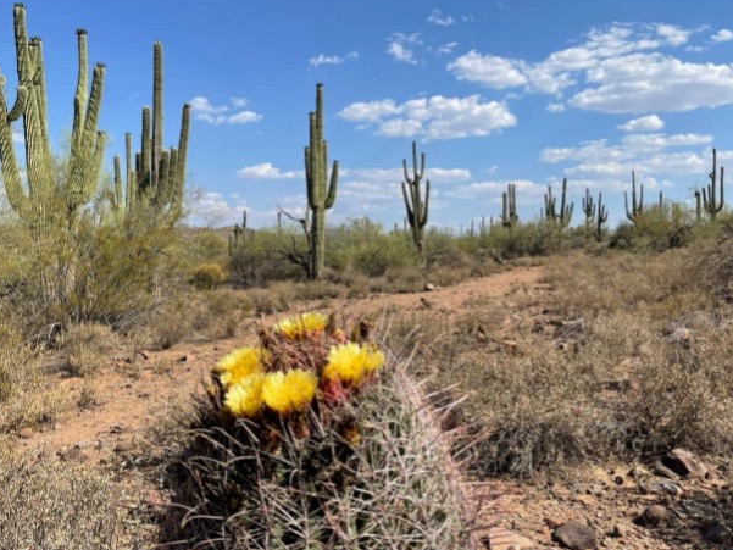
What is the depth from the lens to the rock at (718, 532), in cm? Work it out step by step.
Edge pixels: (702, 532), (730, 532)
Real span across the line of sight ≈ 15.0 cm
Span in the image = 730 - 702 = 28 px
Focal length ≈ 650 px
Distance from the camera = focal length · real span / span in the image = 650 · 15.0 / 28 = 348.2 cm
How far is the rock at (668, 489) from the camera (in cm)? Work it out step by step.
Edge pixels: (650, 486), (683, 493)
Real span across the line of sight ≈ 21.1 cm
Span in the image = √((683 - 650)² + (493 - 486)²) = 34 px
Distance from the camera = focal length · real span / span in the image = 650 · 21.1 / 34 = 403.4 cm
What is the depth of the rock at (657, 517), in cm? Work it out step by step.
Edge pixels: (634, 519), (676, 519)
Real span across the line of sight ≈ 24.1 cm
Span in the image = 676 - 634 = 42 px
Distance from the camera = focal length · real span / span in the image = 650 · 24.1 / 42 = 373.0 cm
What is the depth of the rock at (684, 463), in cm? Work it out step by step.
Edge pixels: (667, 452), (705, 477)
Real span across the line of sight ≈ 30.5 cm
Span in the image = √((705 - 667)² + (477 - 452)²) = 45 px
Distance from the camera = focal length · real span / span in the image = 650 · 30.5 / 45 = 440.6 cm
